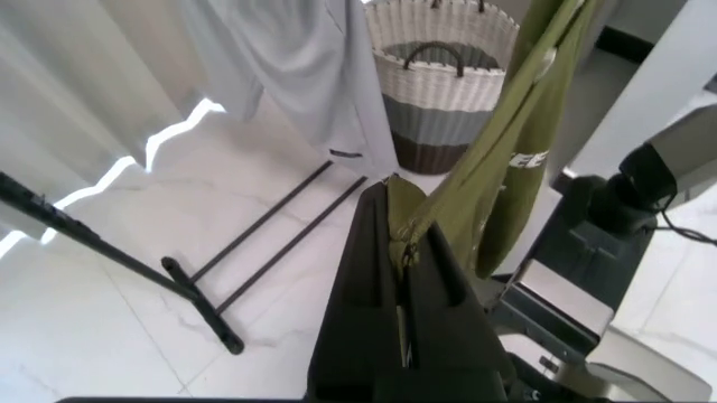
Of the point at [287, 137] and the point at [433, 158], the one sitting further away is the point at [287, 137].
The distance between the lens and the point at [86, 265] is 47 in.
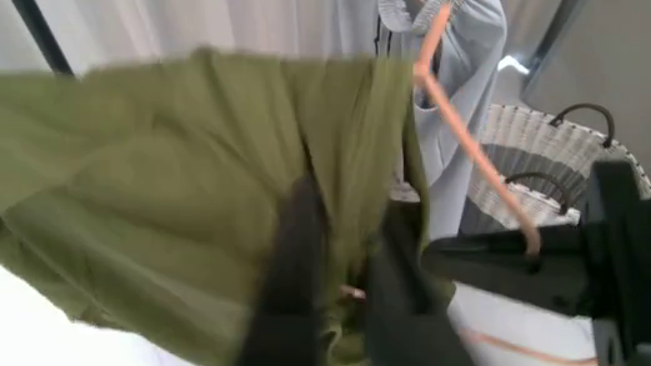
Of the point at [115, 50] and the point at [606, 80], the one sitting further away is the point at [606, 80].
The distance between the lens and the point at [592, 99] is 64 in.
